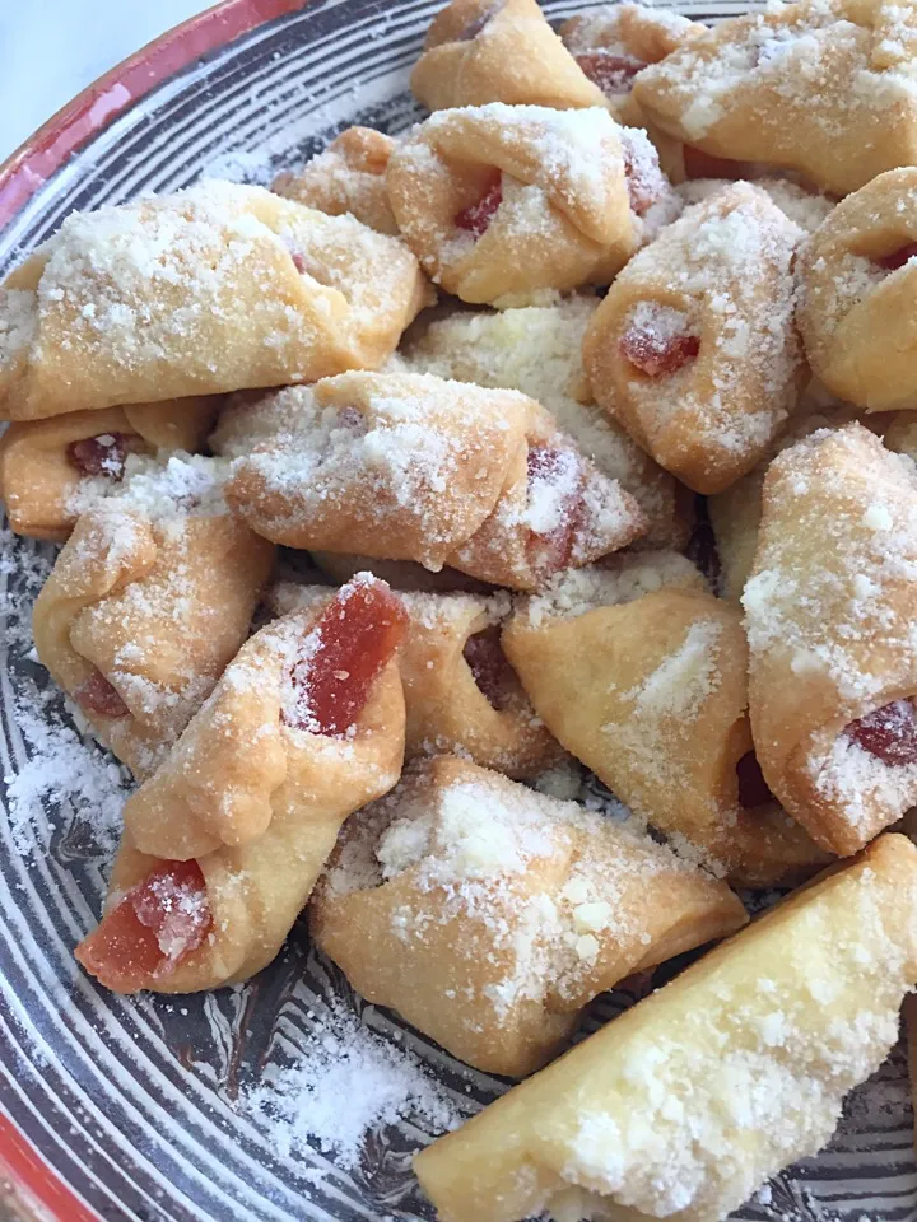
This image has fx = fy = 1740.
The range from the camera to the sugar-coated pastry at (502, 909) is 0.23 m.
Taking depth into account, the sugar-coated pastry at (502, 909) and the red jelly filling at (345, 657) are 0.04 m apart.
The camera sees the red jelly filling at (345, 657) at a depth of 0.24 m.
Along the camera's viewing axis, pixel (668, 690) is 0.24 m out.
